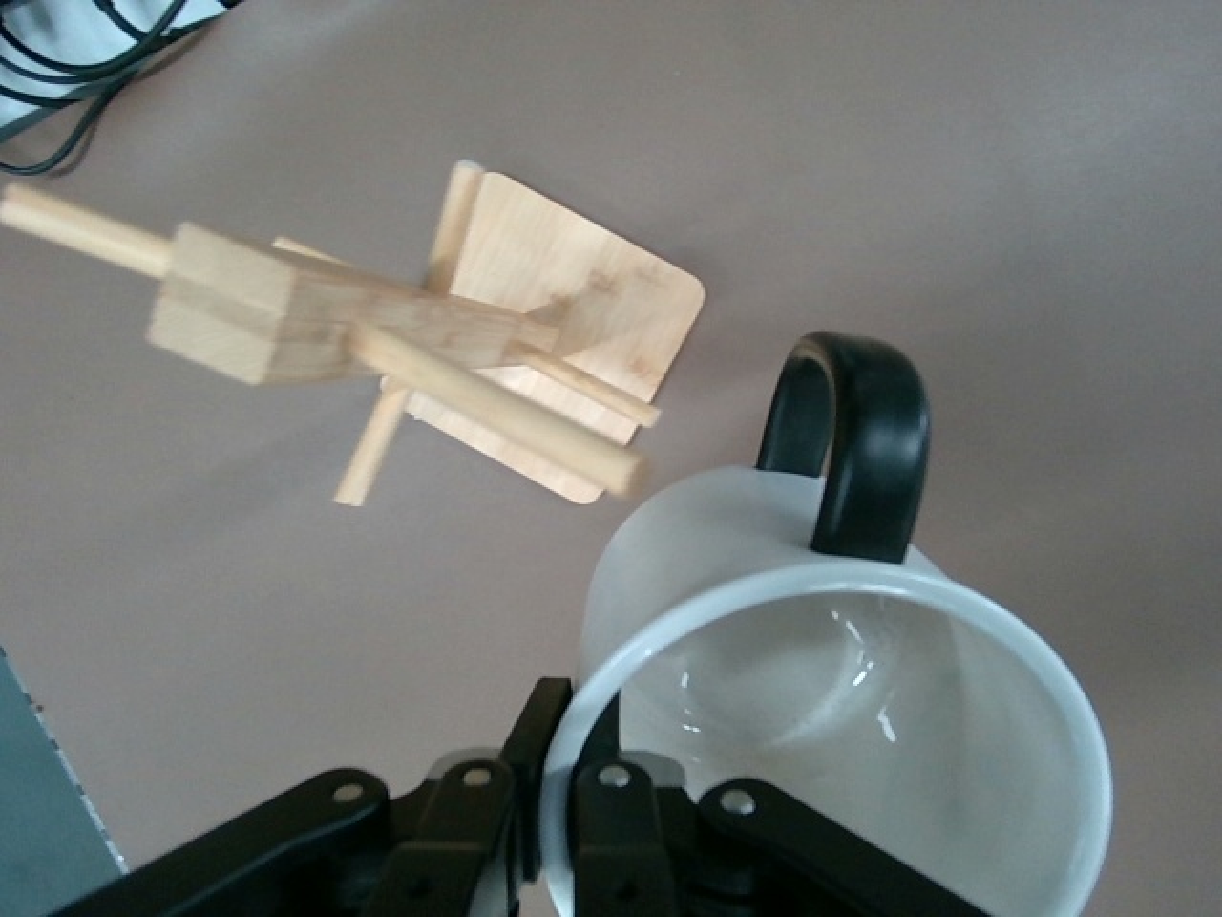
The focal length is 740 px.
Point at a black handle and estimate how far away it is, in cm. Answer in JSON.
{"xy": [850, 392], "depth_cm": 11.5}
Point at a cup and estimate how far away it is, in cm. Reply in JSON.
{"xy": [825, 667], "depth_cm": 19.0}
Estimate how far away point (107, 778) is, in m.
0.552
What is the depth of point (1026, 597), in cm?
47.6
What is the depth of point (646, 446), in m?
0.482
